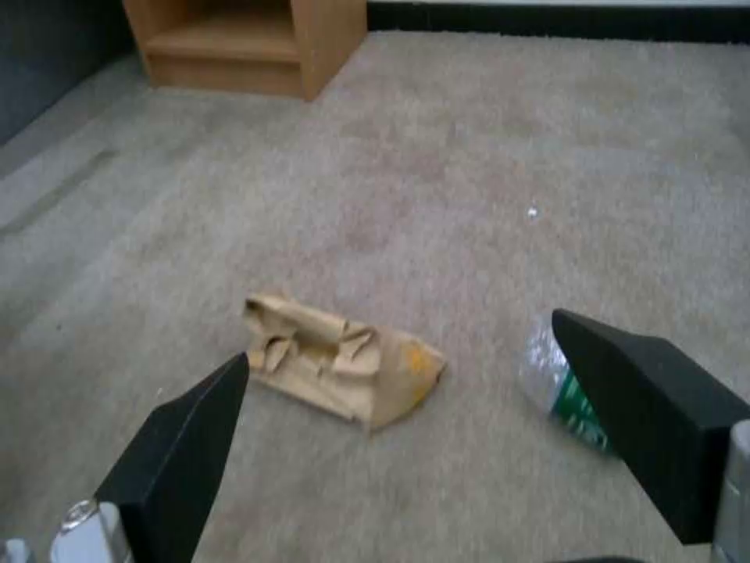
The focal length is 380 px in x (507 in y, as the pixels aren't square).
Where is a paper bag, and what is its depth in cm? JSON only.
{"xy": [339, 364], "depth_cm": 30.2}
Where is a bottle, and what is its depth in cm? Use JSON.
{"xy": [556, 383], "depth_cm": 27.7}
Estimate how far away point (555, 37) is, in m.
0.781
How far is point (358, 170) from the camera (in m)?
0.551
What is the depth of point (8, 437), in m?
0.340
